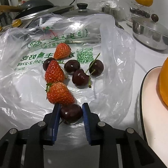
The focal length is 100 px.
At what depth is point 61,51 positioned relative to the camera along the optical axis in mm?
190

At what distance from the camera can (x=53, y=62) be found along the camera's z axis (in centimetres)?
14.3

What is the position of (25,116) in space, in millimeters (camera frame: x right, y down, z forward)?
(-86, 50, 118)

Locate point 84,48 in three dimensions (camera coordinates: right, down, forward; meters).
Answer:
(0.002, -0.085, 0.223)

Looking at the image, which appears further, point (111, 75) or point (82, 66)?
point (82, 66)

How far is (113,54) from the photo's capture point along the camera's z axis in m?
0.128

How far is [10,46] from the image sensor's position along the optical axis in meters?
0.172

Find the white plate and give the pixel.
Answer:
(163, 128)

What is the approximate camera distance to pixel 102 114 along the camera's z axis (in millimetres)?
115

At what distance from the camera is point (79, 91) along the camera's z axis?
150mm

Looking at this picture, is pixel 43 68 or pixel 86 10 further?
pixel 86 10

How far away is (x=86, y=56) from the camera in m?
0.208

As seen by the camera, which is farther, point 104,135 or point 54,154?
point 54,154

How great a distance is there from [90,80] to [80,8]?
0.302 metres

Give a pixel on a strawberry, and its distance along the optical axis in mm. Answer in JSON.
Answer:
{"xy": [60, 93], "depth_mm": 117}

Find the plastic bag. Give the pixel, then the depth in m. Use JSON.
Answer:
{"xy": [12, 87], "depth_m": 0.153}

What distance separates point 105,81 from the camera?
5.70 inches

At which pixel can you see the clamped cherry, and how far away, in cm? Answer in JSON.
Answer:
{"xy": [71, 113], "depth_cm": 10.4}

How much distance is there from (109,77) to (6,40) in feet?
0.783

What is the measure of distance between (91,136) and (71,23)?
0.211m

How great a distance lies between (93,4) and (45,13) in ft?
1.130
